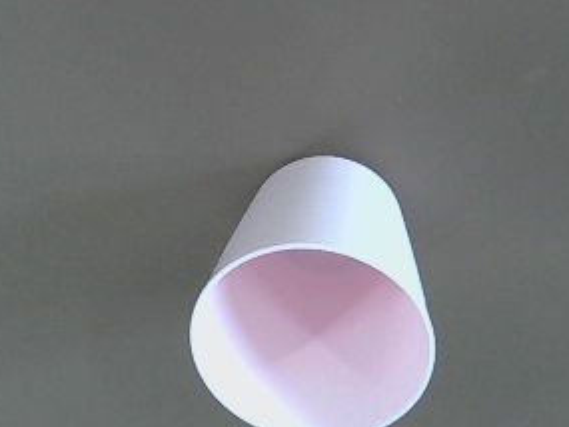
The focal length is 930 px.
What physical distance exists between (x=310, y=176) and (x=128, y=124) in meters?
0.069

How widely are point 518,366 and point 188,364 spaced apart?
144mm

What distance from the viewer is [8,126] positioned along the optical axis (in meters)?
0.332

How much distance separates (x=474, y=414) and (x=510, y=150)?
0.149 metres

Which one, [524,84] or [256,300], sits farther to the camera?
[256,300]

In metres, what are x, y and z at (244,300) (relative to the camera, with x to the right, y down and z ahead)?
(-0.015, 0.032, 0.337)

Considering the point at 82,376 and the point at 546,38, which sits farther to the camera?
the point at 82,376

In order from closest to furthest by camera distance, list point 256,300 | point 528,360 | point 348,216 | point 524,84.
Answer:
point 348,216 → point 524,84 → point 256,300 → point 528,360

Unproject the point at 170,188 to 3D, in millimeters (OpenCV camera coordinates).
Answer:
(-43, -9, 349)

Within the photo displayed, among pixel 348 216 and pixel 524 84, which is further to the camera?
pixel 524 84

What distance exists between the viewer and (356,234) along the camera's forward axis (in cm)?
27.4

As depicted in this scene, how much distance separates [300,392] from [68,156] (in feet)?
0.394

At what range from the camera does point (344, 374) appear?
0.323 m

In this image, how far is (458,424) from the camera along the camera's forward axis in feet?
1.429

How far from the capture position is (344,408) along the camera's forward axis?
311 mm

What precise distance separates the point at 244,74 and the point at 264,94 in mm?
10

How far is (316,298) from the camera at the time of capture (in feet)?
1.141

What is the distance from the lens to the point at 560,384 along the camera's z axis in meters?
0.415

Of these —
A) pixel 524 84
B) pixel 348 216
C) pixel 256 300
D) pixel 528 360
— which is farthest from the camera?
pixel 528 360

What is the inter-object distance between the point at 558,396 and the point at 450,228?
114 mm

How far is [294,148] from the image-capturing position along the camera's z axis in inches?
13.19

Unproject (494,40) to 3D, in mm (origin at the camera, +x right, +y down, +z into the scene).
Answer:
(68, -56, 305)

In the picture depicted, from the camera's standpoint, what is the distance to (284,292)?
0.348 meters
